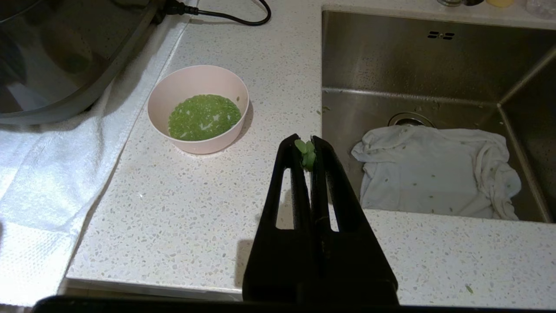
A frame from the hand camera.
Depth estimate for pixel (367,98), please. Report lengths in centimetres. Roughly 65 centimetres.
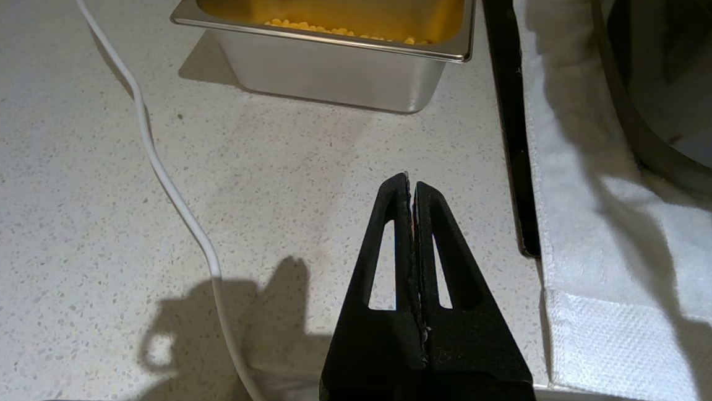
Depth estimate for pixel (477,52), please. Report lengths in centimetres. Roughly 46 centimetres.
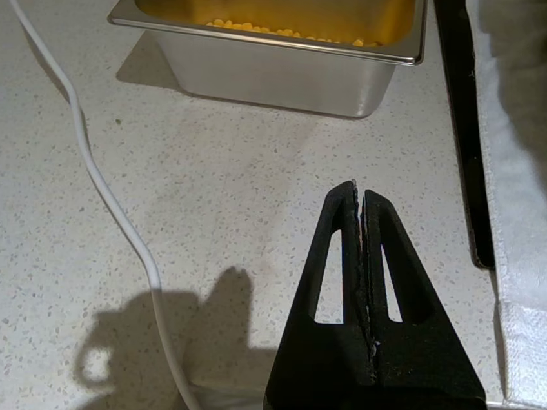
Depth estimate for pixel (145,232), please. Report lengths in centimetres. Roughly 34 centimetres.
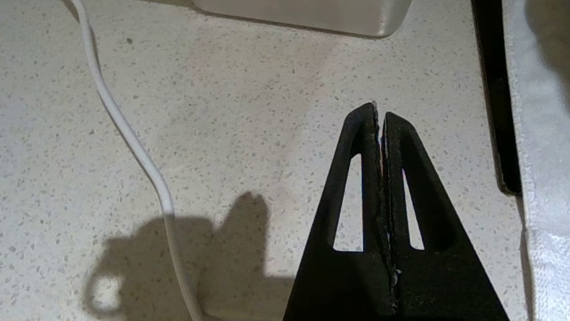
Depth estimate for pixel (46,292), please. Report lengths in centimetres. Roughly 30 centimetres.
